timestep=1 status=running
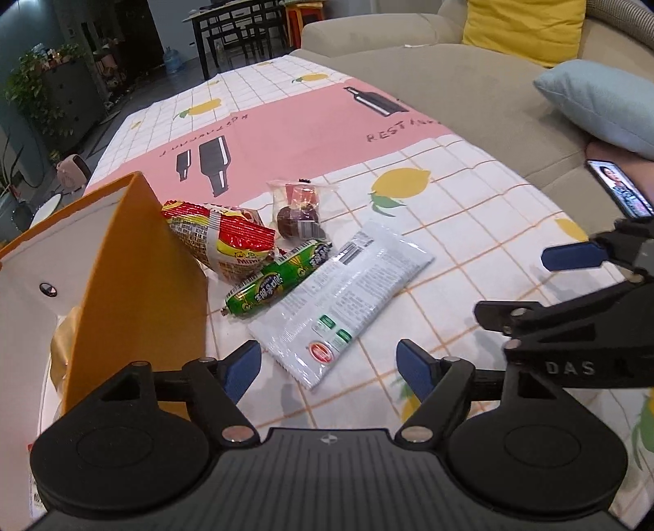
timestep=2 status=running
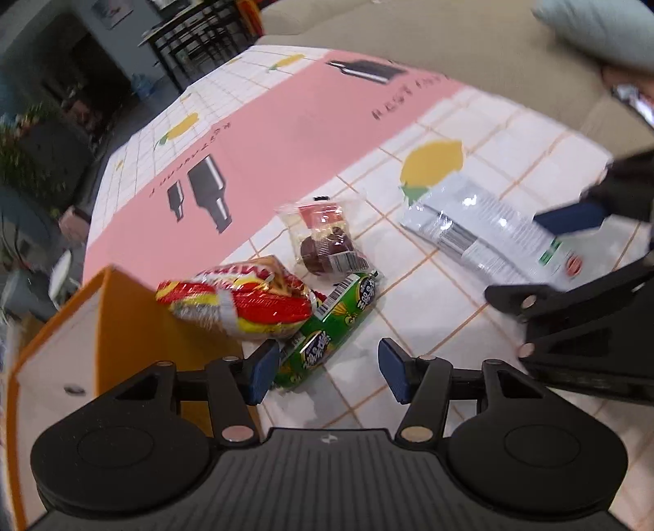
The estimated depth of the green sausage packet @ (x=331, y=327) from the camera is 6.7 in.
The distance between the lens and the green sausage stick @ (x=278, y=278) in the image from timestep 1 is 8.4 in.
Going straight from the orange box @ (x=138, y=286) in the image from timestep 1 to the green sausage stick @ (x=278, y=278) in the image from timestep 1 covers 3.9 in.
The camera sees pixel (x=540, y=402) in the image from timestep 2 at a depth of 2.5 in.
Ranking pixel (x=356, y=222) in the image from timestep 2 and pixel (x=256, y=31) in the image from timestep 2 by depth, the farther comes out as pixel (x=256, y=31) in the image from timestep 2.
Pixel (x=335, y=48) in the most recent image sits 17.5 in from the camera.
